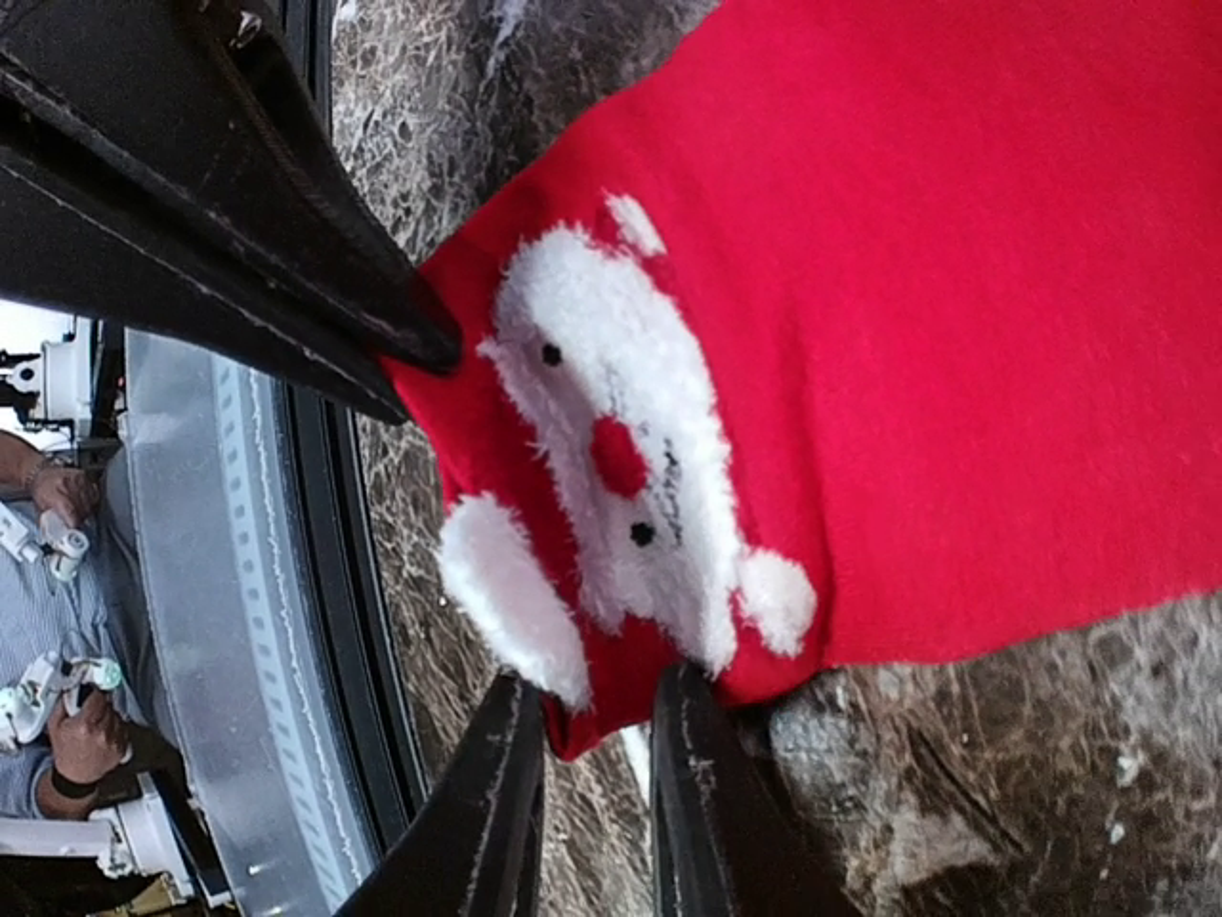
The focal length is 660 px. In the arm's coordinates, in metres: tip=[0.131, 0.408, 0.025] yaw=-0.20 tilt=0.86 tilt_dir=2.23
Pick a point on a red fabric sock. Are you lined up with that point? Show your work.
Red fabric sock: at (837, 377)
Going straight down, the gripper lands at: (602, 692)
Error right in the picture ≈ 0.026 m
Error up in the picture ≈ 0.040 m
Picture right, in the arm's axes = (cos(yaw), sin(yaw)) = (cos(-0.20), sin(-0.20)) = (0.980, -0.199)
Picture up, in the arm's axes = (-sin(yaw), cos(yaw)) = (0.199, 0.980)
Move = error right * picture right + error up * picture up = 0.026 * (0.980, -0.199) + 0.040 * (0.199, 0.980) = (0.033, 0.034) m
New position = tip + move = (0.131, 0.408) + (0.033, 0.034) = (0.164, 0.442) m
Length of the move = sqrt(0.033^2 + 0.034^2) = 0.047 m
Lined up (within 0.02 m)? 0.047 >= 0.02, so no
